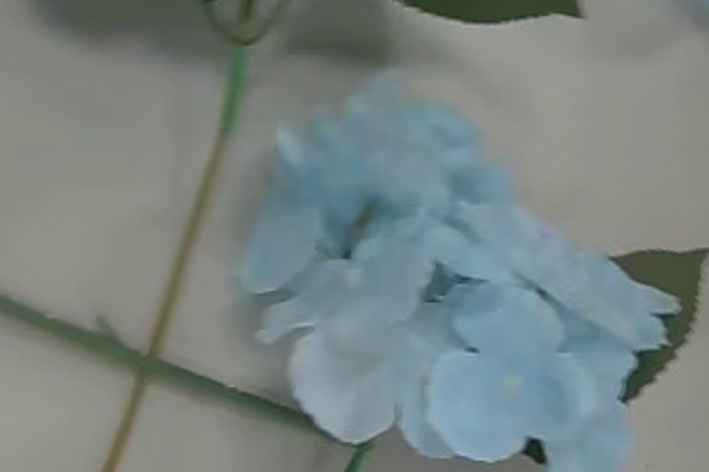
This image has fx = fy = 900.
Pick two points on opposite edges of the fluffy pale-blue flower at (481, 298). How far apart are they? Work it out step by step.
Real span ≈ 13.4 cm
Edges: (255, 218), (635, 352)
Span in pixels = √((635 - 255)² + (352 - 218)²) = 403 px
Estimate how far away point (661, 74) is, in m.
0.441
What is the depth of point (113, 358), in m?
0.306
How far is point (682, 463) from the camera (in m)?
0.437
